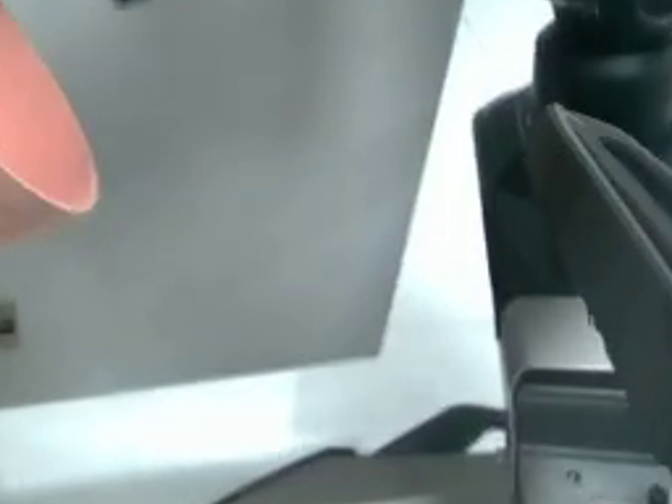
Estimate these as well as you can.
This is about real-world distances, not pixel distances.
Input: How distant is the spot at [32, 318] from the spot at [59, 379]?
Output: Just about 8.1 centimeters.
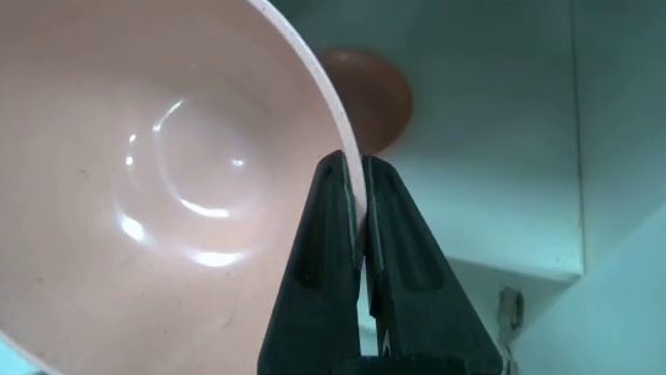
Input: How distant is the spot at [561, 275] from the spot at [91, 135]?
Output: Just about 28.7 centimeters.
